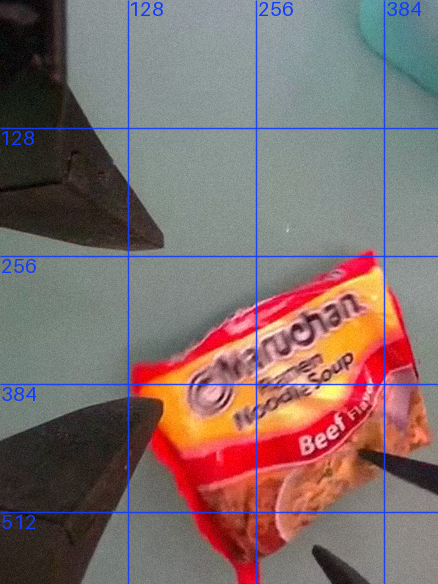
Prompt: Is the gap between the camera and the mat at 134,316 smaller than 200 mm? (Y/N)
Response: Y

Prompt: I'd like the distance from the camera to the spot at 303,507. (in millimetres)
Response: 180 mm

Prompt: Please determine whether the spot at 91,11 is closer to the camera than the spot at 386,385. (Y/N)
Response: Y

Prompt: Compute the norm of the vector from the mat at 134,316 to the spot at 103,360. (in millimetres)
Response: 24 mm

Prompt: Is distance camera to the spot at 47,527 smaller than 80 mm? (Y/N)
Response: Y

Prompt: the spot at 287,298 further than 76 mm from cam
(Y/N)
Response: Y

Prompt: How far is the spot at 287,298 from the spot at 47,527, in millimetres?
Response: 136 mm

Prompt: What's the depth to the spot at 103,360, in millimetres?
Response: 171 mm

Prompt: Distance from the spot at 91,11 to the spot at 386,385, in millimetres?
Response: 205 mm

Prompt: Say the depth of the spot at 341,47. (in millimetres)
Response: 191 mm

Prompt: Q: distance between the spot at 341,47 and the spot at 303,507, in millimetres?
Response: 219 mm

